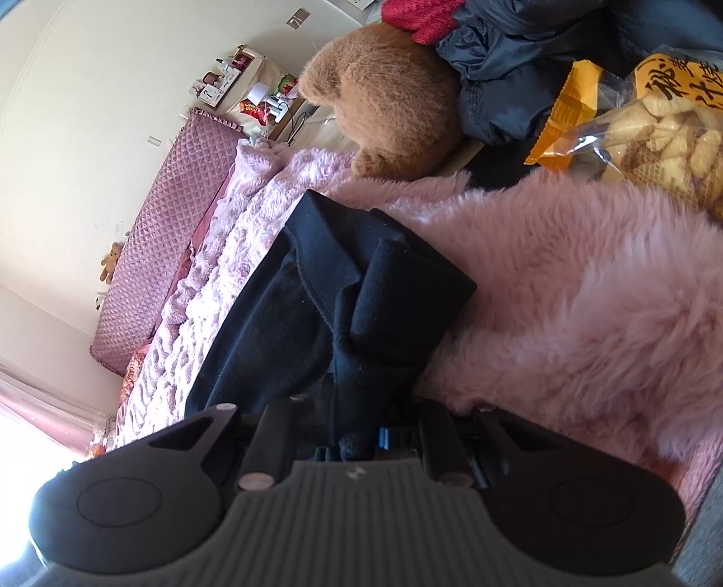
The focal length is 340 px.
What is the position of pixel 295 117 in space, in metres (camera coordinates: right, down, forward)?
(-0.250, -0.746, 1.194)

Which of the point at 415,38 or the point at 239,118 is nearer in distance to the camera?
the point at 415,38

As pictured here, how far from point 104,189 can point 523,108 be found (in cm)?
251.9

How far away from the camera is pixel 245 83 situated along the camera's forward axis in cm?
158.6

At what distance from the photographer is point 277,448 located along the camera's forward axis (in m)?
0.068

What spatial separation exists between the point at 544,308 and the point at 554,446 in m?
0.053

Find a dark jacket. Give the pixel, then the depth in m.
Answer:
(510, 76), 0.153 m

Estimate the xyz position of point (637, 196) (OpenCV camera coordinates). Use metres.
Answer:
(0.105, -0.040, 0.090)

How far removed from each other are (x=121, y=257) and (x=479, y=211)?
91.29 inches

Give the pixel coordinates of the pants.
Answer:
(316, 289)

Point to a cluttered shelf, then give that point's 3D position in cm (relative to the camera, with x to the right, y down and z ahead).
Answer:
[244,86], at (-65.9, -126.4, 159.1)

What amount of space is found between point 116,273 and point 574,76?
2.407 m

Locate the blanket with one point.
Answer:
(587, 307)

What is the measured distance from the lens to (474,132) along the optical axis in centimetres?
20.2

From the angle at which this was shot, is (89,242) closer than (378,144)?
No

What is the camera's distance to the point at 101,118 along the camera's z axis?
1519mm

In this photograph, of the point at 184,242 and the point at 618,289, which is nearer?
the point at 618,289

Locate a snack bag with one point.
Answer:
(654,121)

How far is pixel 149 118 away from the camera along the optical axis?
166.1 cm

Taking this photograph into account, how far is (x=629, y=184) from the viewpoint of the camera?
3.74 inches

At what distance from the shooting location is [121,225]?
6.249ft

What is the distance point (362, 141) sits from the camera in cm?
27.9

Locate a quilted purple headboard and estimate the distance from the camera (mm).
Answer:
(158, 252), 1840 mm
